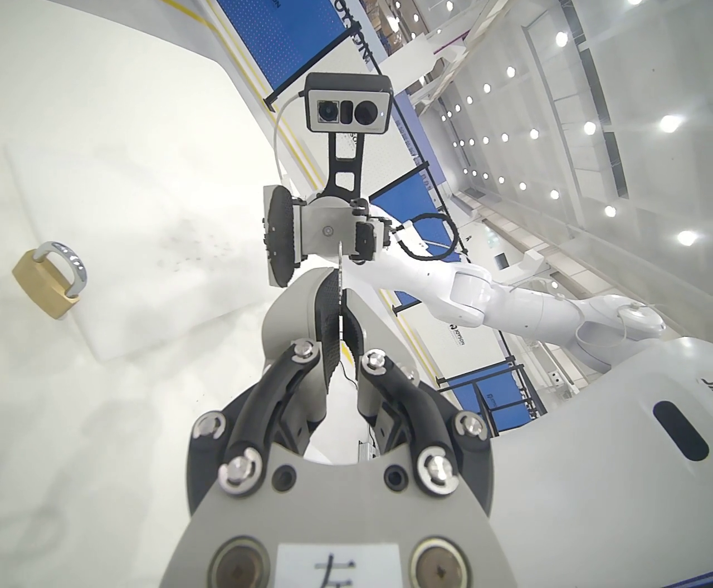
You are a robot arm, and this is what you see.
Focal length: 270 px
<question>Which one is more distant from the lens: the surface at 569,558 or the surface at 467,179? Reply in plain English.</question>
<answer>The surface at 467,179.</answer>
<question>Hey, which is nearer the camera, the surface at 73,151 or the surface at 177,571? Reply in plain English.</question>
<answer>The nearer one is the surface at 177,571.</answer>
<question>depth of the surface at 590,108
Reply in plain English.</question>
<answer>3310 millimeters.</answer>
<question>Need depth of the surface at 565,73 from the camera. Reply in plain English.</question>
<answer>About 3336 millimeters.</answer>
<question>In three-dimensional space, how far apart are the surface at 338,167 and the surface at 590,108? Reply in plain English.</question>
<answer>Best guess: 5140 millimeters.</answer>
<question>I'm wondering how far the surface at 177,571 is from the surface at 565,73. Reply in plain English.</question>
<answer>Just about 5470 millimeters.</answer>
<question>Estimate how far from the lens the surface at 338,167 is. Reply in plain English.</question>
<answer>258 millimeters.</answer>
